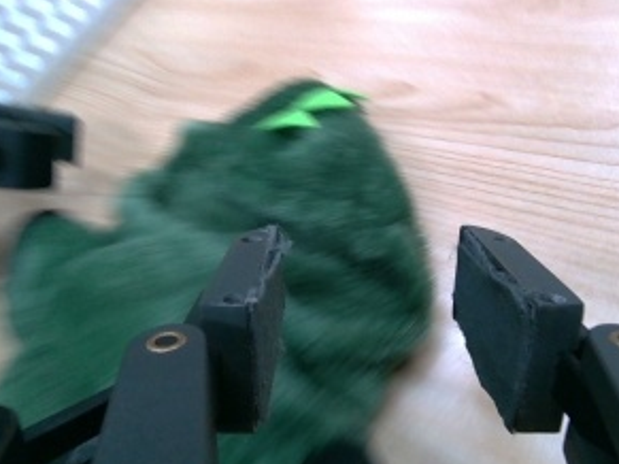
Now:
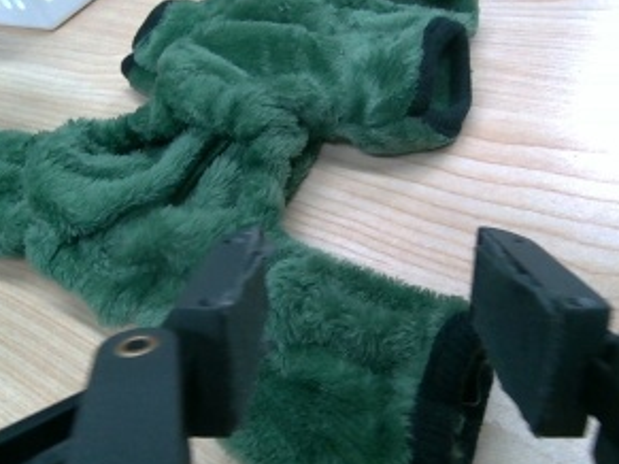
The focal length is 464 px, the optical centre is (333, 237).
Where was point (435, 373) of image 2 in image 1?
moved
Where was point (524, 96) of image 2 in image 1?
hidden
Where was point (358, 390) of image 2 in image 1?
moved
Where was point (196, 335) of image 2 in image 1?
on the gripper
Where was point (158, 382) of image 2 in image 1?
on the gripper
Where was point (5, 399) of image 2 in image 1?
out of view
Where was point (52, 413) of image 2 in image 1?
on the gripper
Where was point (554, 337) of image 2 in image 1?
on the gripper
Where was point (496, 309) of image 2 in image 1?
on the gripper
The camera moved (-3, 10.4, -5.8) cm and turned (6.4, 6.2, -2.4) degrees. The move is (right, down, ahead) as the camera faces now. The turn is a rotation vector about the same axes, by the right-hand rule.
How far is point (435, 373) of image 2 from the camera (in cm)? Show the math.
Same point in image 1: it moved, so can't triangulate
Estimated depth ≈ 11.2 cm
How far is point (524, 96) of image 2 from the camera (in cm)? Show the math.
Same point in image 1: hidden, so can't triangulate
Estimated depth ≈ 19.3 cm
